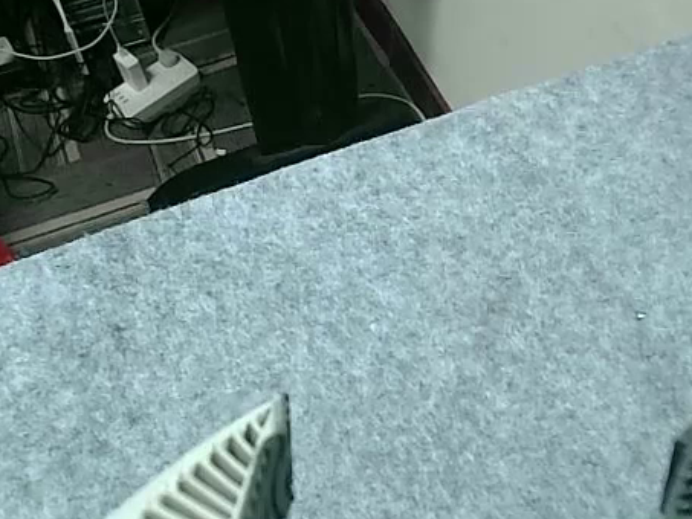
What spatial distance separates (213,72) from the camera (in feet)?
4.564

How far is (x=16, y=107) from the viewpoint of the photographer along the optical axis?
136.3cm

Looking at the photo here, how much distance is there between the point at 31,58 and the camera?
4.391ft

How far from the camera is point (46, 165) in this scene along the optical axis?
1.322 meters

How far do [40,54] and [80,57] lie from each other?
0.254 ft

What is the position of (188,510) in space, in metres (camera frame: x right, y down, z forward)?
(-0.022, 0.034, 0.094)

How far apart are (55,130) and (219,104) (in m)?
0.312

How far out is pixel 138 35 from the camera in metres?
1.407

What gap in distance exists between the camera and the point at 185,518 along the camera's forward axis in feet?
0.305

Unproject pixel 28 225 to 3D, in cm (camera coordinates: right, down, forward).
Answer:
(-57.5, -6.2, 127.4)

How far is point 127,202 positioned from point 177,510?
49.62 inches

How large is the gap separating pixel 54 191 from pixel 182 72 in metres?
0.326

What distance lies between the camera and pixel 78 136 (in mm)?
1342

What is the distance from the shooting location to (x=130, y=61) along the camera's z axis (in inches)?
51.36

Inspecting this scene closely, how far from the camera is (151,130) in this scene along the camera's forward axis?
1345mm

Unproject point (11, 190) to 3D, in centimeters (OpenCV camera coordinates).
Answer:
(-61.7, -12.8, 130.3)
